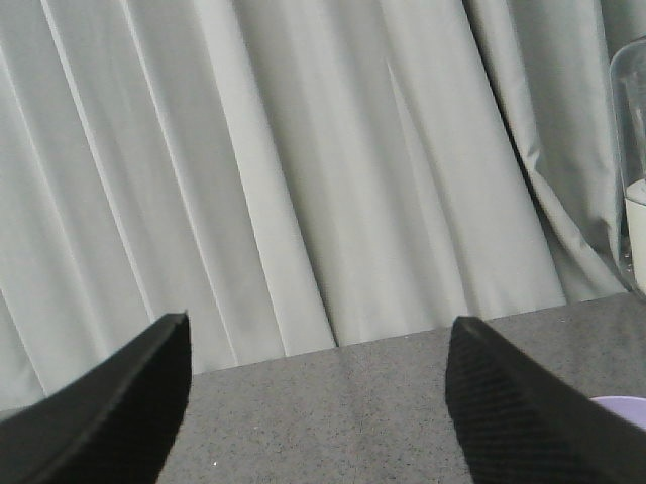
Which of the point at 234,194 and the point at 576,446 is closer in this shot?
the point at 576,446

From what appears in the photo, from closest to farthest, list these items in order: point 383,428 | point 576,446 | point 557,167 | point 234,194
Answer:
point 576,446 → point 383,428 → point 557,167 → point 234,194

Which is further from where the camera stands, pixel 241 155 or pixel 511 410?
pixel 241 155

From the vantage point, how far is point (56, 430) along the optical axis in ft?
0.228

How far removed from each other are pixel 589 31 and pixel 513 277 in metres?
0.376

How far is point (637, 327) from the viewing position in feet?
2.195

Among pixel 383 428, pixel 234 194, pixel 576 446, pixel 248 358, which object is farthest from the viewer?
pixel 248 358

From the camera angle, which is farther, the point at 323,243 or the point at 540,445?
the point at 323,243

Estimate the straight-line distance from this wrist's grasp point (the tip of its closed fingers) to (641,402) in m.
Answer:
0.455

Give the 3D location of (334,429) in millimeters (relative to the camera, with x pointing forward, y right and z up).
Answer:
(639, 15, -259)

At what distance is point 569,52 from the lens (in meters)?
0.729

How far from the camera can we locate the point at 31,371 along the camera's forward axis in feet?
3.249

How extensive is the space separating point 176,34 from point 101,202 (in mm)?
312

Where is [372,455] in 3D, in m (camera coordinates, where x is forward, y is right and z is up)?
(0.571, 0.057, -0.261)

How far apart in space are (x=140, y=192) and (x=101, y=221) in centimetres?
9.4

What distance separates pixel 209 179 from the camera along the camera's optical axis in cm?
83.5

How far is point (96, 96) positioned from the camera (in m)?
0.809

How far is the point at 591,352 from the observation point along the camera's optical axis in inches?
25.41

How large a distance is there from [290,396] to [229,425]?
94 mm

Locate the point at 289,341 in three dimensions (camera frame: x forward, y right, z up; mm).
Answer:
(882, -59, -204)

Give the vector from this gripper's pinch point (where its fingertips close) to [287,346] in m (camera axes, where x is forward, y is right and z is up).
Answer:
(0.764, -0.063, -0.184)

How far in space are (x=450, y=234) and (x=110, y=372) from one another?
30.16 inches

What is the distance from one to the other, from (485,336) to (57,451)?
0.079m

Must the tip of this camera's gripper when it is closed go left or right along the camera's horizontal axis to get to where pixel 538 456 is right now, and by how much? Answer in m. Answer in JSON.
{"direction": "right", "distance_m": 0.033}

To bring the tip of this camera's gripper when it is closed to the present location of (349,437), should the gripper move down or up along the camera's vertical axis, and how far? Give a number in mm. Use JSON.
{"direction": "down", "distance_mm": 229}

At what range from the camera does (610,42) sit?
72.4cm

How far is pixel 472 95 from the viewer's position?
0.738m
